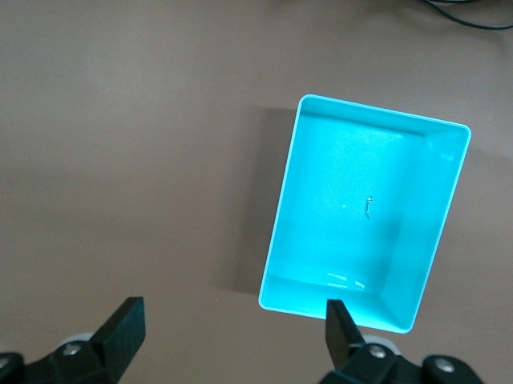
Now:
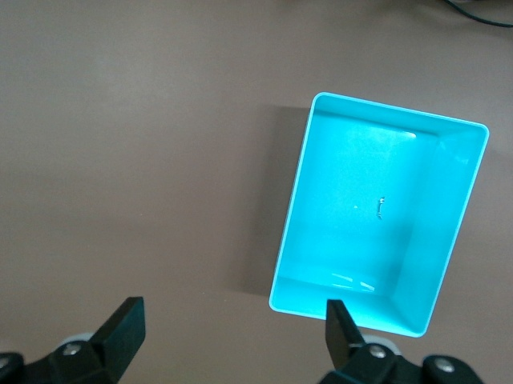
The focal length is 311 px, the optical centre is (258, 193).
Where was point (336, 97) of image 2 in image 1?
[322, 98]
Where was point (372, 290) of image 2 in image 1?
[362, 287]
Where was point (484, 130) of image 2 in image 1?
[466, 130]
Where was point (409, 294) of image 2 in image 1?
[397, 291]
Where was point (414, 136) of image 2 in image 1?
[400, 136]
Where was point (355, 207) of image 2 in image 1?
[343, 206]
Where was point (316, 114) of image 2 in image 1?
[303, 116]
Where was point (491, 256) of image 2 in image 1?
[477, 253]
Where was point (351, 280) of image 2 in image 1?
[343, 278]
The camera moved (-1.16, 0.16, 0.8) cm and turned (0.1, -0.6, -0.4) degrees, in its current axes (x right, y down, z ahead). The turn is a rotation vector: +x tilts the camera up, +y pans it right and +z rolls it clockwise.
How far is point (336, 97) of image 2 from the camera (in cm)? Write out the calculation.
Match in image 1: (322, 98)
Lens distortion: small
Corrected for the turn = (322, 98) rotated by (-0.1, 0.6, 0.4) degrees = (326, 99)
Parallax in x = 326 - 336 = -10 px
Pixels from centre = 326 - 258 = 68 px
Depth = (focal length · move right - pixels from centre · move ahead) / parallax = (311 · (-1.16) - 68 · 0.8) / (-10) = (-360.76 - 54.4) / (-10) = -415.16 / (-10) = 41.5 cm
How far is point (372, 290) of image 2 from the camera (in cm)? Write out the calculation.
Match in image 1: (362, 287)
Lens distortion: small
Corrected for the turn = (362, 287) rotated by (-0.1, 0.6, 0.4) degrees = (365, 289)
Parallax in x = 365 - 372 = -7 px, too small to triangulate
Depth by eye ≈ 56.1 cm
